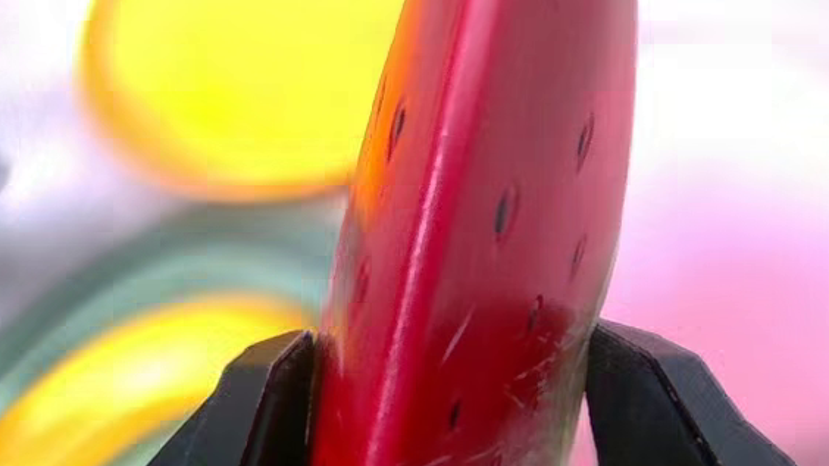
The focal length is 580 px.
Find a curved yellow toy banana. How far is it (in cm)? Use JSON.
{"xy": [135, 380], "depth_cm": 18.8}
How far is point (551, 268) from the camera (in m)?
0.077
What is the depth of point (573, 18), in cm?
6.8
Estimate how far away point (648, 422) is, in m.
0.073
